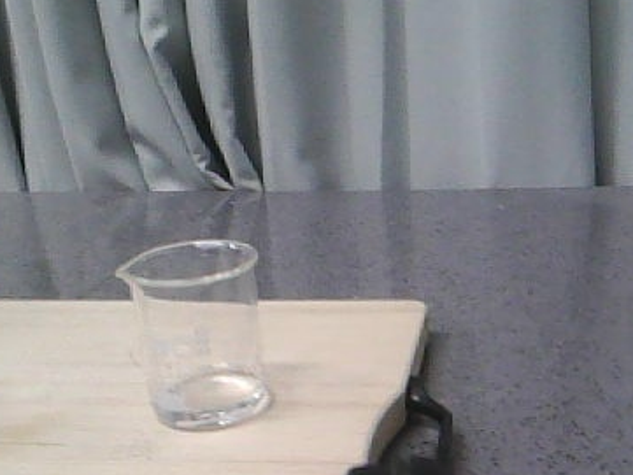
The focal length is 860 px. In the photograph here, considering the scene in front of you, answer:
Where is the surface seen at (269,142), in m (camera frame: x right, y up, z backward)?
(-0.041, 0.083, -0.769)

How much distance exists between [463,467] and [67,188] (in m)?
0.607

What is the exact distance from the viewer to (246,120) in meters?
0.774

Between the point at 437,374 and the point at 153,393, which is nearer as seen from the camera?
the point at 153,393

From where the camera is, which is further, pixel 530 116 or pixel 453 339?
pixel 530 116

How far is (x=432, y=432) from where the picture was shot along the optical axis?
13.30 inches

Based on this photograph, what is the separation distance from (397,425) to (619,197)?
415mm

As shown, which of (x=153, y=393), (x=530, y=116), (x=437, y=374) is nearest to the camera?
(x=153, y=393)

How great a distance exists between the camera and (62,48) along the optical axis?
2.550 feet

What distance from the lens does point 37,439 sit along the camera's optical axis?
329 millimetres

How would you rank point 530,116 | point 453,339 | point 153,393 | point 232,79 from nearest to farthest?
point 153,393, point 453,339, point 530,116, point 232,79

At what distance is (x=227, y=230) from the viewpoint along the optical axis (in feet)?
2.171

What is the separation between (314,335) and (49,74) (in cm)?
48.6

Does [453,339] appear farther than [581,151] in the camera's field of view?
No

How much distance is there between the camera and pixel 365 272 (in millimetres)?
544

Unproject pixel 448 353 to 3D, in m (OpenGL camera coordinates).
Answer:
(0.064, -0.057, -0.414)

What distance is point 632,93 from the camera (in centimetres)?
70.2

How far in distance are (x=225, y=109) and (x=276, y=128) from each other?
0.150 feet

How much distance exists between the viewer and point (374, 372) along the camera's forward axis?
0.356m

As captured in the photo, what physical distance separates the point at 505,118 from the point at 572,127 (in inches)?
2.20

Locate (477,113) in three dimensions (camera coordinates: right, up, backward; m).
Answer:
(0.137, 0.106, -0.730)

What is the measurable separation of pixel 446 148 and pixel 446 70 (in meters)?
0.066

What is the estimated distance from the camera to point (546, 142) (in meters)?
0.716
